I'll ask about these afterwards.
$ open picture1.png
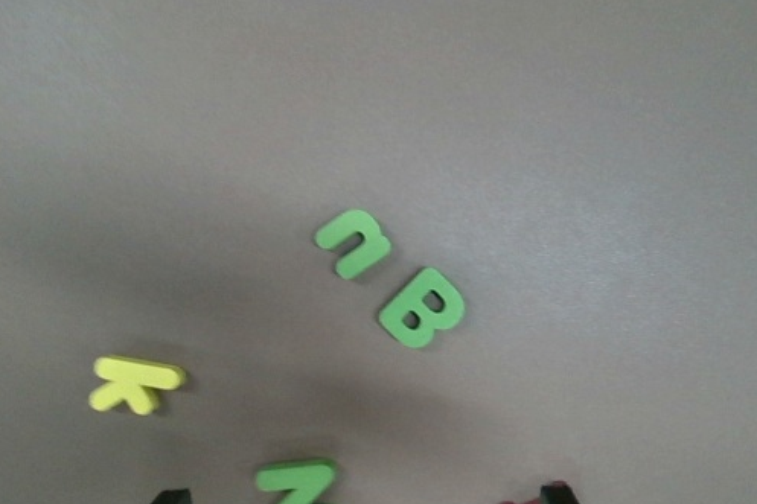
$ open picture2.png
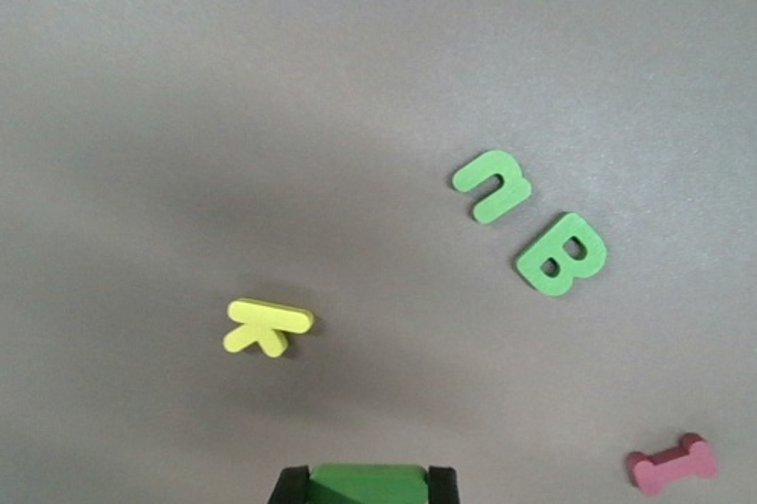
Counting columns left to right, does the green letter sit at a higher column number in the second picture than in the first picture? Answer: yes
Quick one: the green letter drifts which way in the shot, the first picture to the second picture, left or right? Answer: right
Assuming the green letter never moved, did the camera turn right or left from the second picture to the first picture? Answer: right
